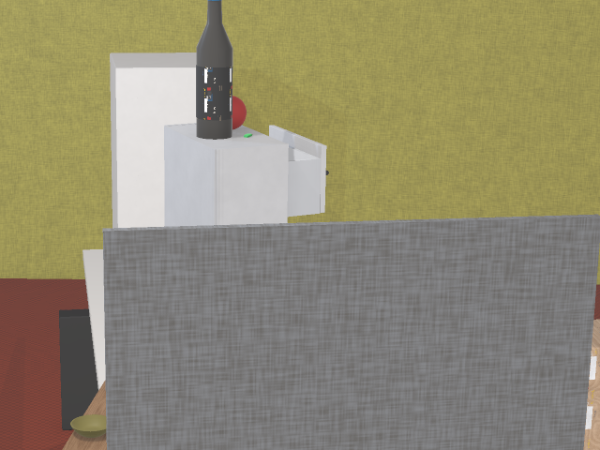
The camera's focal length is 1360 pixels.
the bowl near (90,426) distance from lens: 299 centimeters
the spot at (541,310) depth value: 268 centimeters
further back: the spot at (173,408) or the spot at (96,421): The spot at (96,421)
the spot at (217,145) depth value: 277 centimeters
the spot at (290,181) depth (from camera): 284 centimeters
